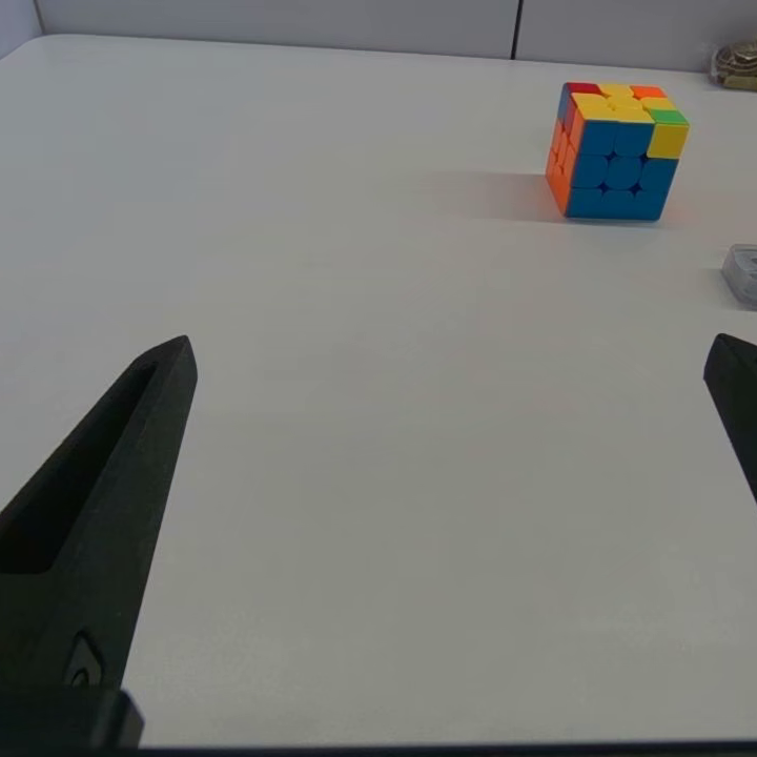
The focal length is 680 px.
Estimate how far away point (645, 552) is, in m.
0.214
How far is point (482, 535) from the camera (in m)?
0.215
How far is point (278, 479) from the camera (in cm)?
22.8
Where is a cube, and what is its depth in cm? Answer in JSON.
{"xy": [620, 129], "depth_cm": 34.3}
